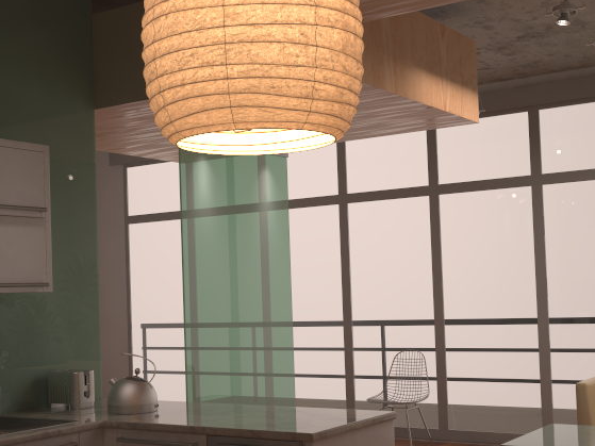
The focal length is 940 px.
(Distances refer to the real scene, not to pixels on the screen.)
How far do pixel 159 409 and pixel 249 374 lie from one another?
1.97 metres

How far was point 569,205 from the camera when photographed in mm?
8491

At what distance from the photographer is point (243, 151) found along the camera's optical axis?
1915mm

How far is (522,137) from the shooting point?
8.76 meters

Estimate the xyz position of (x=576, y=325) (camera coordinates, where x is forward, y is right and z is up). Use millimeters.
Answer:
(8406, 2481, -913)

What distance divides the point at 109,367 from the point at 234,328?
523 cm

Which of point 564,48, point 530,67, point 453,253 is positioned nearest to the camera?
point 564,48

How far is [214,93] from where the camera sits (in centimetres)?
158

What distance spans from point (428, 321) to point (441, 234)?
861 mm

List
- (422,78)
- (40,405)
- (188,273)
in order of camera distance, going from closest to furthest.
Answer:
1. (40,405)
2. (422,78)
3. (188,273)

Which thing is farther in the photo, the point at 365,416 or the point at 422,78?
the point at 422,78

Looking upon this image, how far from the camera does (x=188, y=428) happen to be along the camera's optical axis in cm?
421

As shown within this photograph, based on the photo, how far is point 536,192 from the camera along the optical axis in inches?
341

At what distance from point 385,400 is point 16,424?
207 inches

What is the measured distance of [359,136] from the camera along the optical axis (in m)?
6.97

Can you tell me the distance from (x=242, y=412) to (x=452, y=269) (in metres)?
4.80

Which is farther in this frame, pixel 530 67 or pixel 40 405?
pixel 530 67

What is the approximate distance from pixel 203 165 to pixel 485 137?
345cm

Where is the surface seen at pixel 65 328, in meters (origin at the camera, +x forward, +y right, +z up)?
(5.29, -1.32, -0.60)

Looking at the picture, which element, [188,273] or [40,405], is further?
[188,273]

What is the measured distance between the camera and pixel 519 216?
28.6 feet

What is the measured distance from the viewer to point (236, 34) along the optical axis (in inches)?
61.7

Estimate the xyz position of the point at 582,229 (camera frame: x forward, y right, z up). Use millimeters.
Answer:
(8416, 2532, -60)
